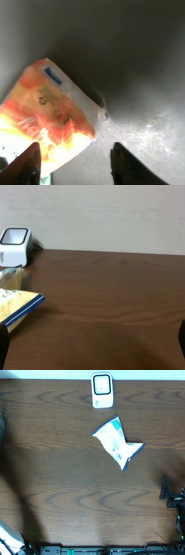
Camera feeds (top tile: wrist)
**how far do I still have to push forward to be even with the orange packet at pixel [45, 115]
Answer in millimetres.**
7 millimetres.

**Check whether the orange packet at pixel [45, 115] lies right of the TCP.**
Nope.

